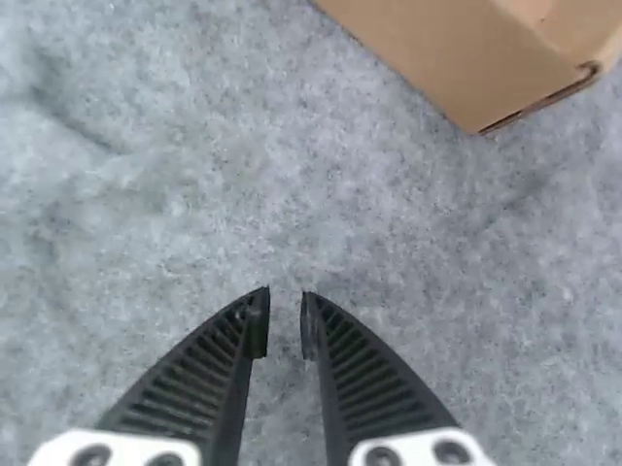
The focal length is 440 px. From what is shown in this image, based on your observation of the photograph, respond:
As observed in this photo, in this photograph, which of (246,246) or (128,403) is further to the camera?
(246,246)

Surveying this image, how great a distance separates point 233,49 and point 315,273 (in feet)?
0.267

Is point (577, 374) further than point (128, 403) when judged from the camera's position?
Yes

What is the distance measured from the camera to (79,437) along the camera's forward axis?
0.252ft

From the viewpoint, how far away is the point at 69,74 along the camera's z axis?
141 millimetres

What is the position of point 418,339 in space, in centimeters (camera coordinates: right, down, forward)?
(3.4, 3.6, 15.0)

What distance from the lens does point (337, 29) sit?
0.509 feet

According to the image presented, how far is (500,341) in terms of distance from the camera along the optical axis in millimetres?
153

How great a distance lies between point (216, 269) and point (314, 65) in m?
0.078

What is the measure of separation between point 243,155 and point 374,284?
6.3 cm

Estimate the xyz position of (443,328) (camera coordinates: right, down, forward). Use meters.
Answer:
(0.043, 0.033, 0.151)

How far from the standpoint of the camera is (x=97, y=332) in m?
0.136

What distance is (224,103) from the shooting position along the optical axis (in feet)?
0.487

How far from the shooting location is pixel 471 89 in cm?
13.9

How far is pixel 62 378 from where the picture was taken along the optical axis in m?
0.131

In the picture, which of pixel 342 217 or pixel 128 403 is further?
pixel 342 217

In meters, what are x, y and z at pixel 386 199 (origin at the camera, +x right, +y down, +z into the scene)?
(0.023, -0.012, 0.154)

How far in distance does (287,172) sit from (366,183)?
2.8cm

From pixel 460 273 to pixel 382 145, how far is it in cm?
5.3

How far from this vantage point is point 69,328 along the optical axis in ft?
0.442

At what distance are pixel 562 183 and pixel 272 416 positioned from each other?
0.129 meters
